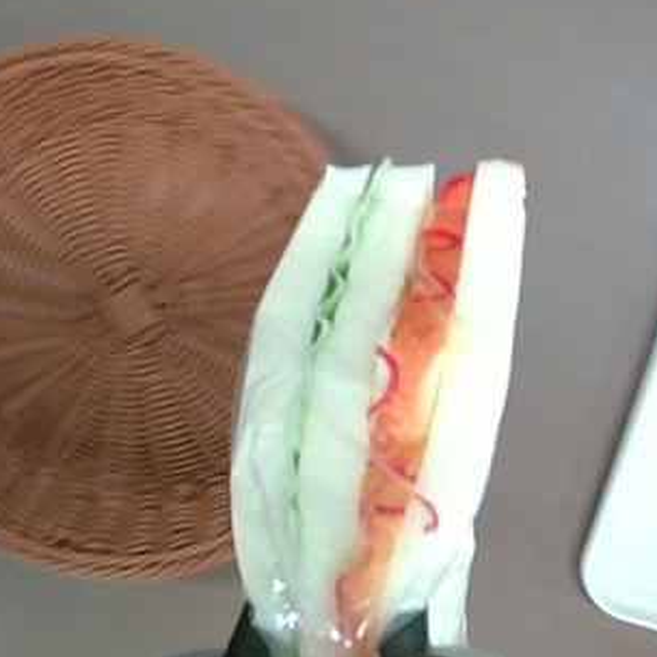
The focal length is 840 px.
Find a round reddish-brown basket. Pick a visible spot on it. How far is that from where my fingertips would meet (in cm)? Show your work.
Where the fingertips would meet: at (383, 599), depth ≈ 16.3 cm
Round reddish-brown basket: at (72, 228), depth ≈ 48.5 cm
Ahead = object depth − fingertip depth = 48.5 − 16.3 = 32.2 cm
Right of the fingertips ≈ -20.4 cm
Down from the fingertips ≈ -11.2 cm
Total distance = √(ahead² + right² + down²) = √(32.2² + (-20.4)² + (-11.2)²) = 39.7 cm
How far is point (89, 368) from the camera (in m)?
0.50
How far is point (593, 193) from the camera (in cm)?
48.7
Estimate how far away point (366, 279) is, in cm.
15.2
